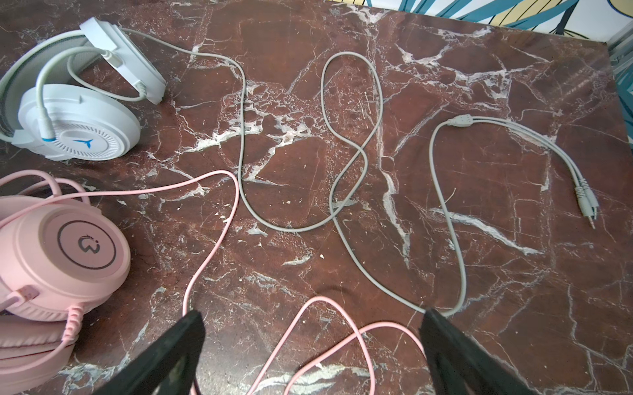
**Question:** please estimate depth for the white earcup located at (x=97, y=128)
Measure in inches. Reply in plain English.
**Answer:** Maybe 9.8 in.

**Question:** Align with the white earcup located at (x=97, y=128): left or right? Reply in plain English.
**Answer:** Left for the white earcup located at (x=97, y=128).

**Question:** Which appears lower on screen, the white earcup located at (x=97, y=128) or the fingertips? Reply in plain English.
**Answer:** In the photo, the fingertips appear lower than the white earcup located at (x=97, y=128).

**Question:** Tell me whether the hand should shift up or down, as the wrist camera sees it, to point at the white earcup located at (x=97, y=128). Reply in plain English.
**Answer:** Up, in the image.

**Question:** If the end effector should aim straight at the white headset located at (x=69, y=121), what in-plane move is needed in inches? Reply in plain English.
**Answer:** Slide 9.9 in left and 1.8 in up.

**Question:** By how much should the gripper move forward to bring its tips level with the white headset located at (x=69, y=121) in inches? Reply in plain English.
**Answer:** 7.2 in.

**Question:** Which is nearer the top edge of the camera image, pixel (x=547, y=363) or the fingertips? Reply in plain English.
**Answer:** The fingertips are closer to the top edge than pixel (x=547, y=363).

